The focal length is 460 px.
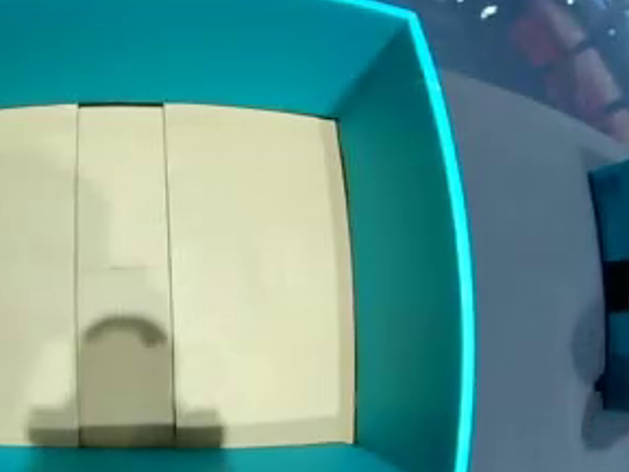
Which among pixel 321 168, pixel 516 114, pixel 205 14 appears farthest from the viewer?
pixel 516 114

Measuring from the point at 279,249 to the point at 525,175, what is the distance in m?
0.32

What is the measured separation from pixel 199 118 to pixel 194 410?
222 mm

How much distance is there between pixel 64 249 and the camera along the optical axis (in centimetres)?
29.0

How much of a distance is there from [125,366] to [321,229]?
0.18 m

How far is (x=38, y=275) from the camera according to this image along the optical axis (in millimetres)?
280

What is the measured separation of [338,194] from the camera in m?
0.38

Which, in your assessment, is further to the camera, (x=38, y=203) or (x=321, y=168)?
(x=321, y=168)

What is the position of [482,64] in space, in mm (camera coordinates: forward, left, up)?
(510, -216, 211)

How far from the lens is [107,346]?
0.29 m

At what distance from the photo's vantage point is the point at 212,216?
336 mm

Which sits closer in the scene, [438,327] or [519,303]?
[438,327]

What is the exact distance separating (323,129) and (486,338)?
9.53 inches

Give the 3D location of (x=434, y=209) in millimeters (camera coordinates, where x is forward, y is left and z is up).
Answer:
(273, -73, 18)

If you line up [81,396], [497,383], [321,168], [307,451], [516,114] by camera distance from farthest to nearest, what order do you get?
[516,114] > [497,383] > [321,168] > [307,451] > [81,396]

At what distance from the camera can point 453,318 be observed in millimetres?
252

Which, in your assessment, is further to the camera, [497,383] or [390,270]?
[497,383]

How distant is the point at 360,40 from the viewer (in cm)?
29.5

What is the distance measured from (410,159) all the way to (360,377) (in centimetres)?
16.8

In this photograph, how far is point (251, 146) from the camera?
1.176ft

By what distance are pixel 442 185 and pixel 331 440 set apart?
0.686 feet

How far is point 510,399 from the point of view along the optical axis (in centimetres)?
42.7

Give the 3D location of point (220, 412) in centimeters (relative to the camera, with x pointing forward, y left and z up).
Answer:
(31.0, 6.4, -12.6)
